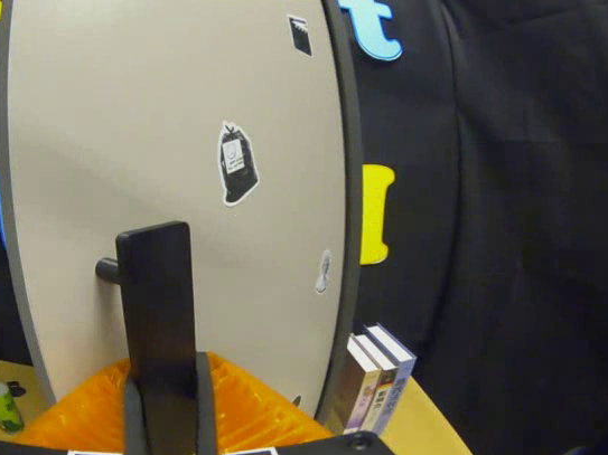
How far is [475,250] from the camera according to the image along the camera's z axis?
1069 mm

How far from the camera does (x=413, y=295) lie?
1.157m

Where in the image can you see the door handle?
(156, 333)

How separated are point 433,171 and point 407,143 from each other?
0.136 metres

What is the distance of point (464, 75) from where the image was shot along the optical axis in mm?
1003

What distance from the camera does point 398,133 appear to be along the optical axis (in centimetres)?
101.2

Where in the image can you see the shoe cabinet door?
(165, 122)

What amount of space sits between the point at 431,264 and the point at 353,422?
680 millimetres

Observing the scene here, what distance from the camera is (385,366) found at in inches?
23.05

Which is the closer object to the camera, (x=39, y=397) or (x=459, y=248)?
(x=39, y=397)

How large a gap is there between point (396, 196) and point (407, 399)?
624 millimetres

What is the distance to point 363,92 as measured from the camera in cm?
95.5

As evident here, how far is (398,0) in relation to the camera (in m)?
0.940

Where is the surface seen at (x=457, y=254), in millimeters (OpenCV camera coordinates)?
(513, 104, 1129)

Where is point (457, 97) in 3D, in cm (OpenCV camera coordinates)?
(53.2, -44.2, 104.9)

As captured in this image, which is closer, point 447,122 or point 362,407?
point 362,407

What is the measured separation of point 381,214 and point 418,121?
331mm

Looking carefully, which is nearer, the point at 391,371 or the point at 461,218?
the point at 391,371

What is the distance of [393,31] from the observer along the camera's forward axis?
37.37 inches
